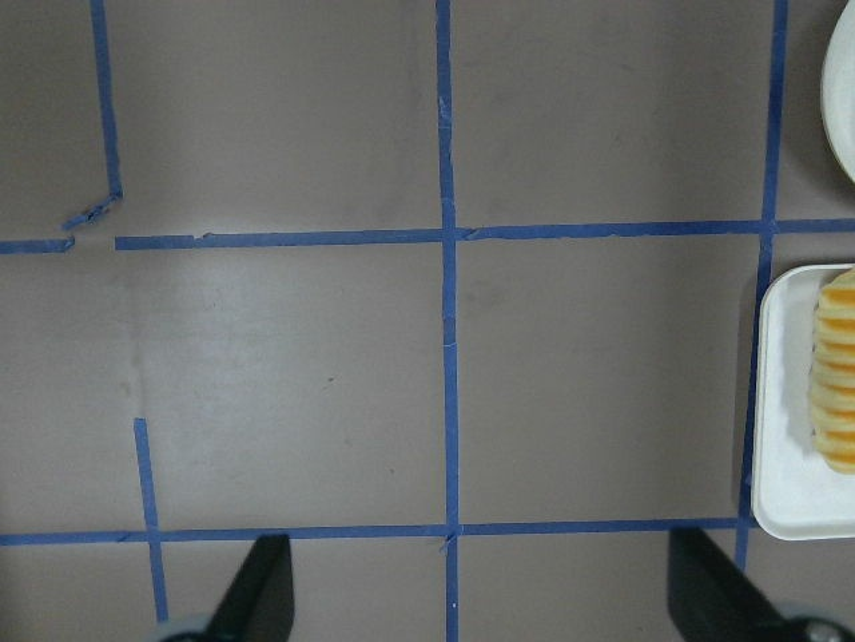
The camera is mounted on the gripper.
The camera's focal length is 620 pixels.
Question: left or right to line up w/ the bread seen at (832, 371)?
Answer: right

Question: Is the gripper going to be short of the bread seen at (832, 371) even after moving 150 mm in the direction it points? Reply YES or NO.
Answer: YES

